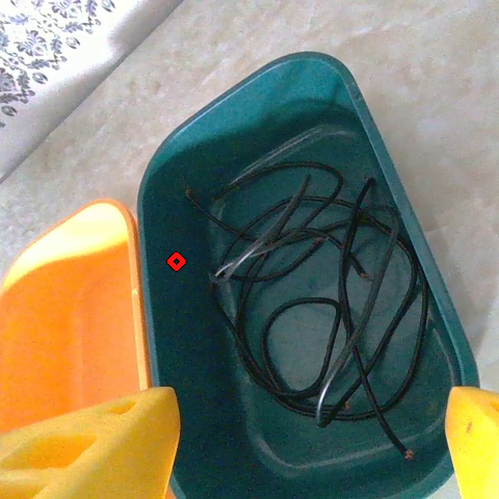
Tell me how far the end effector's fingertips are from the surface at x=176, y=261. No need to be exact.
About 205 millimeters.
